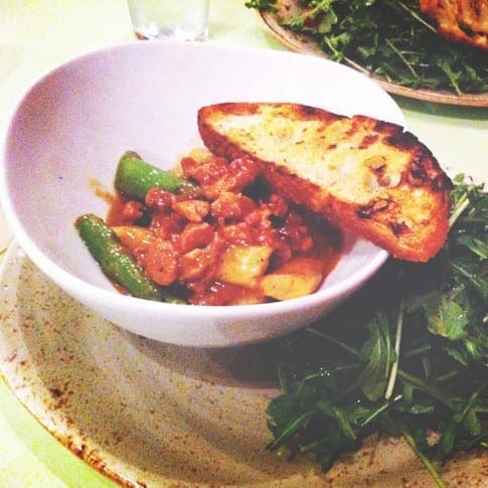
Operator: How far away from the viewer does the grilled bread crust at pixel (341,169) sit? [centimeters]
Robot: approx. 44.7 cm
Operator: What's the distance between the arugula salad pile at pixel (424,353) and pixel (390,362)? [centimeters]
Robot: approx. 1.8 cm
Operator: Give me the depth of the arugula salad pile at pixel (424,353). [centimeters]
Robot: approx. 42.3 cm
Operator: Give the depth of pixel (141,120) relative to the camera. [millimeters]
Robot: approx. 502 mm
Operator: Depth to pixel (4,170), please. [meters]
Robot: approx. 0.401 m
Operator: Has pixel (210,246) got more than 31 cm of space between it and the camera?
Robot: yes
